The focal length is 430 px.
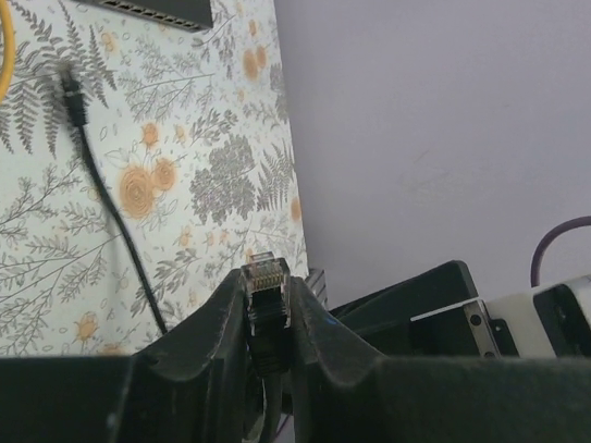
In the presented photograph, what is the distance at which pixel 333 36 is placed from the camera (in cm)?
66.3

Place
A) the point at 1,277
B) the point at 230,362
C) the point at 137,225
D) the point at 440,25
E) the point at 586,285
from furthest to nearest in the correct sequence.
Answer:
the point at 440,25 → the point at 137,225 → the point at 1,277 → the point at 586,285 → the point at 230,362

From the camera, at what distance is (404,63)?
0.642 meters

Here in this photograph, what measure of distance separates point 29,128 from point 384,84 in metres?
0.519

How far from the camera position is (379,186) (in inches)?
27.91

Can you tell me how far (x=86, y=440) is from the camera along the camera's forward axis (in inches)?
1.13

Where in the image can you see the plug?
(263, 270)

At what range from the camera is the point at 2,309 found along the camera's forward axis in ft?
0.811

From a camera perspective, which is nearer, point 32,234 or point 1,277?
point 1,277

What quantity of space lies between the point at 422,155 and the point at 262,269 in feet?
1.932

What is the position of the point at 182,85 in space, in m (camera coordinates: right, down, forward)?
(-0.113, -0.135, 0.422)

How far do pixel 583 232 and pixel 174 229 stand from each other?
22.70 inches

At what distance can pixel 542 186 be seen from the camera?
629mm

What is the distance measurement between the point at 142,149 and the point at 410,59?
17.40 inches

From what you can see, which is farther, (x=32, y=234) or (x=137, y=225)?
(x=137, y=225)

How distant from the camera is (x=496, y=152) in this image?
637mm

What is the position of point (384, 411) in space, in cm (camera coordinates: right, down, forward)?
(0.7, 1.4, 3.2)

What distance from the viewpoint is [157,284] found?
38.0 centimetres
